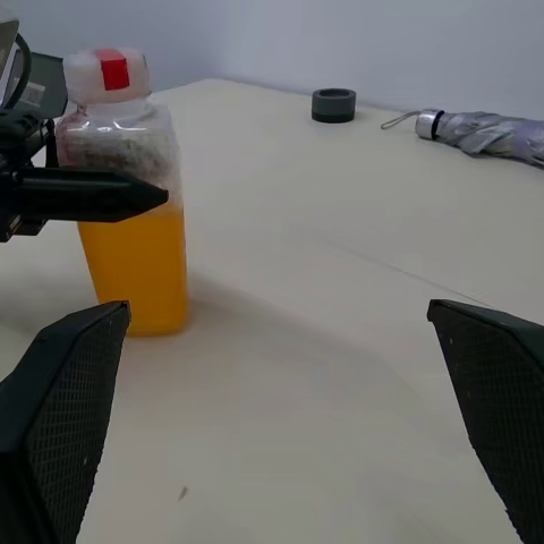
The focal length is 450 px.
If the left and right halves of the photo were swapped, would the bottle at <118, 130> end up in the left half?
no
Which half of the picture (right or left) would you mask so that the cap at <102, 76> stays visible?
right
